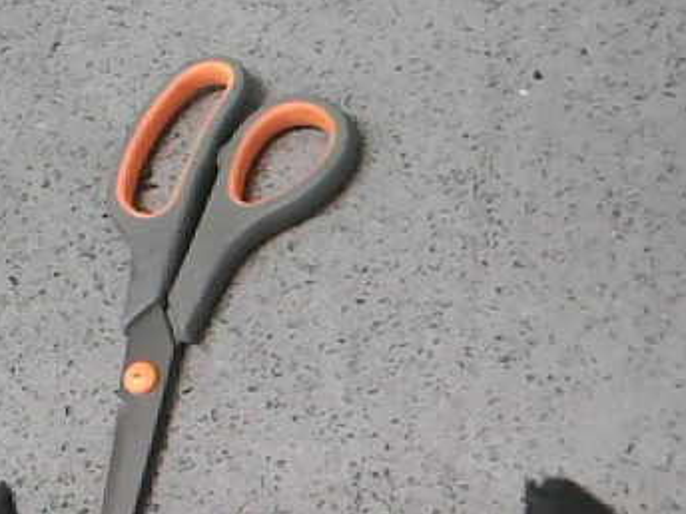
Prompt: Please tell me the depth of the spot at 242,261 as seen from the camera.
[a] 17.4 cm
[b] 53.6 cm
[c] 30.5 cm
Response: [c]

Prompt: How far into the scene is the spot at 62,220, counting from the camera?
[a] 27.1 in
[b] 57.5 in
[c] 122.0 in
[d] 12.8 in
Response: [d]

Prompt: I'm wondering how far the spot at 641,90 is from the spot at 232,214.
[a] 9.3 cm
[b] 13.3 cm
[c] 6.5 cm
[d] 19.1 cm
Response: [b]

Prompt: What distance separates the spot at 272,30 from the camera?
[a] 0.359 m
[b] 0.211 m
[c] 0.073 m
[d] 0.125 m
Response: [a]

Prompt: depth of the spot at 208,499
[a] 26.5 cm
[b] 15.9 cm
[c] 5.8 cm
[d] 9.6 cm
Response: [a]

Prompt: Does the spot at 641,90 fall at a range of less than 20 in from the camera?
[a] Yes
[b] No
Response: [a]

